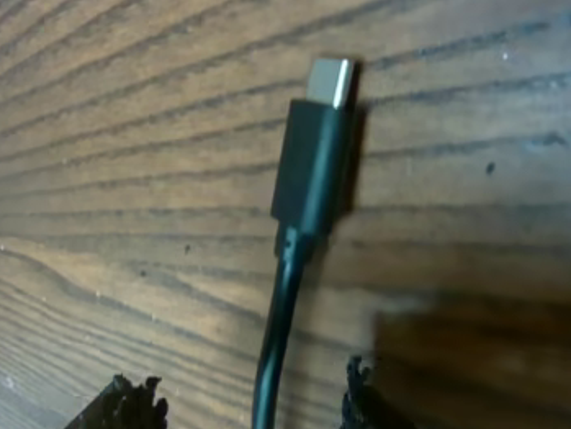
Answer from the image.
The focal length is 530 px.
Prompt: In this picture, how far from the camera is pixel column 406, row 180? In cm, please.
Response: 8.5 cm.

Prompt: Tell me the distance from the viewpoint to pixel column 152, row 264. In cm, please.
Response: 13.1 cm.

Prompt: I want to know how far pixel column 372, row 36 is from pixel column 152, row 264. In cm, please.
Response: 7.8 cm.

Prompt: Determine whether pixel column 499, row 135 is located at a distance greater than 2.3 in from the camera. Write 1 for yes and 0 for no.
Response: 1

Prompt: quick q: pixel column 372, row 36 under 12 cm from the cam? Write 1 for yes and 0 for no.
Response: 1

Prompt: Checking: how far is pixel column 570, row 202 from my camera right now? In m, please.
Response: 0.073 m.

